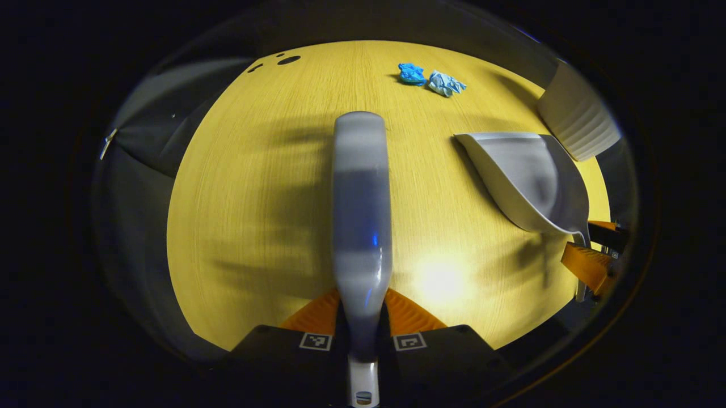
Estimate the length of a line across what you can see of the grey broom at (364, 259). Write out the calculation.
True size ≈ 3.5 cm
Opposite edges: (333, 259), (391, 259)
Size in the image = 391 - 333 = 58 px
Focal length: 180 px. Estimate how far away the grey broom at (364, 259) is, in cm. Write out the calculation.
Distance from the camera = focal length · true size / size in the image = 180 · 3.5 / 58 = 10.9 cm
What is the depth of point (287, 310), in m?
0.138
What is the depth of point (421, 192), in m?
0.165
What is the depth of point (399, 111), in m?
0.190
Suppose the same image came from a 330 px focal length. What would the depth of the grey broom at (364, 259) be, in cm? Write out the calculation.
Distance from the camera = focal length · true size / size in the image = 330 · 3.5 / 58 = 19.9 cm
